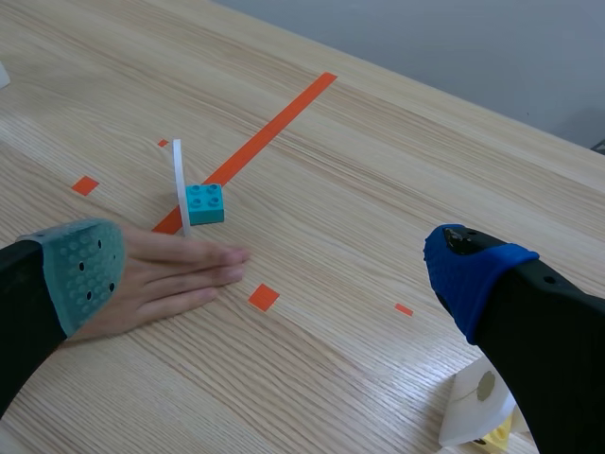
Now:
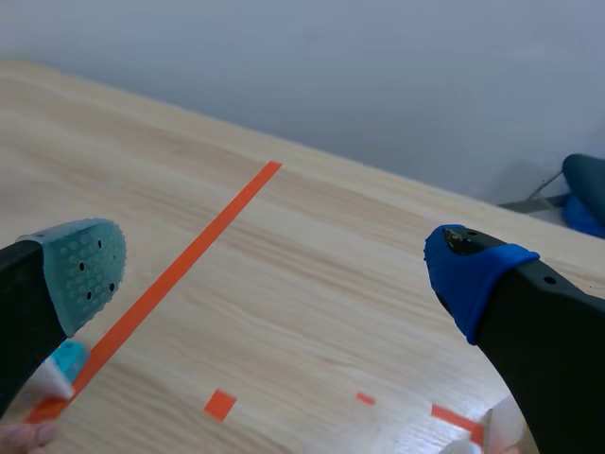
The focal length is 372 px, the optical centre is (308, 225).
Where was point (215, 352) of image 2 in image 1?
[260, 250]
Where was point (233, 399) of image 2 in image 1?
[276, 294]
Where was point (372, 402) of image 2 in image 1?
[410, 313]
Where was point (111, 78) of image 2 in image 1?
out of view
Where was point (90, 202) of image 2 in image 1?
[144, 99]
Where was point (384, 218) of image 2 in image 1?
[440, 141]
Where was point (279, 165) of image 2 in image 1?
[334, 77]
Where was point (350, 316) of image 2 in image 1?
[395, 232]
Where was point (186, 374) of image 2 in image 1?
[233, 266]
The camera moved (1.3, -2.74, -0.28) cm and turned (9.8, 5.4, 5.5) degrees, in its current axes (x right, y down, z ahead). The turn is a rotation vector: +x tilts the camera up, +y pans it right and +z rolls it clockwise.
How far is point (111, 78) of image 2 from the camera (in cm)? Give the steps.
Match in image 1: out of view, so can't triangulate
Depth ≈ 85.5 cm
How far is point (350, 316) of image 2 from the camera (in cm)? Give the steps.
Match in image 1: (395, 232)
Lens distortion: small
With the camera's turn undone = (395, 232) rotated by (-9.8, -5.4, -5.5) degrees = (363, 289)
Parallax in y = 289 − 316 = -27 px
Pixels from centre = 289 − 225 = 64 px
Depth = (focal length × move down − pixels from centre × move ahead) ÷ parallax = (372 × (-2.74) − 64 × (-0.28)) ÷ (-27) = (-1019.28 − (-17.92)) ÷ (-27) = -1001.36 ÷ (-27) = 37.1 cm
